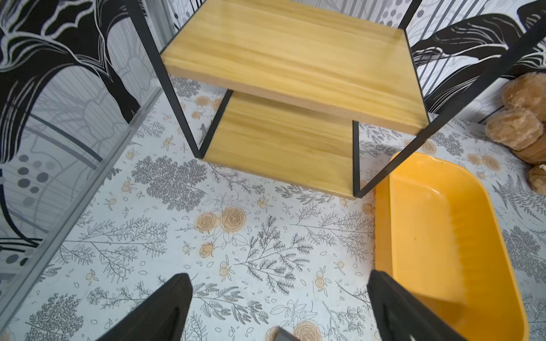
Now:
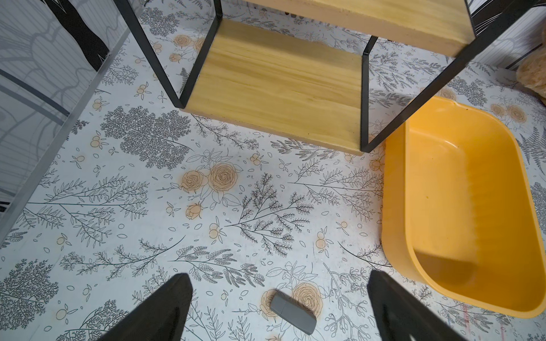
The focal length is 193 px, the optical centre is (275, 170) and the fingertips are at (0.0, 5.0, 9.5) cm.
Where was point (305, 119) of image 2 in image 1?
[305, 168]
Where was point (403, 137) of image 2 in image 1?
[389, 186]
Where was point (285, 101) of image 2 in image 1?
[288, 152]
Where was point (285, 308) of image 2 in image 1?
out of view
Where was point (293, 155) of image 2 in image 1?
[295, 199]
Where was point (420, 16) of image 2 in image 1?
[388, 108]
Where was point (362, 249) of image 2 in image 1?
[358, 289]
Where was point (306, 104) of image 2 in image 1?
[305, 155]
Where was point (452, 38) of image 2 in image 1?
[411, 124]
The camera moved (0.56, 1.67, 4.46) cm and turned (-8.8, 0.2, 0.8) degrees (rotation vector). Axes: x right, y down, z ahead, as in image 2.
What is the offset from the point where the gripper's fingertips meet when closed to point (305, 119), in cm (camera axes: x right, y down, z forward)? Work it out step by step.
In image 1: (305, 168)
Lens distortion: small, but non-square pixels can throw off triangulation
Depth ≈ 30.2 cm
Right of the camera ≈ 4.7 cm
Down from the camera ≈ -7.5 cm
Offset = (right, down, depth) - fingertips = (4.7, -7.5, 30.2) - (0.0, 5.0, 9.5) = (4.7, -12.5, 20.7) cm
Between the fingers? no
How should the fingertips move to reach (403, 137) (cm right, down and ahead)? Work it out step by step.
In image 1: (389, 186)
Lens distortion: small, but non-square pixels can throw off triangulation
Depth ≈ 25.9 cm
Right of the camera ≈ 17.2 cm
Down from the camera ≈ -4.2 cm
Offset = (right, down, depth) - fingertips = (17.2, -4.2, 25.9) - (0.0, 5.0, 9.5) = (17.2, -9.2, 16.4) cm
Between the fingers? no
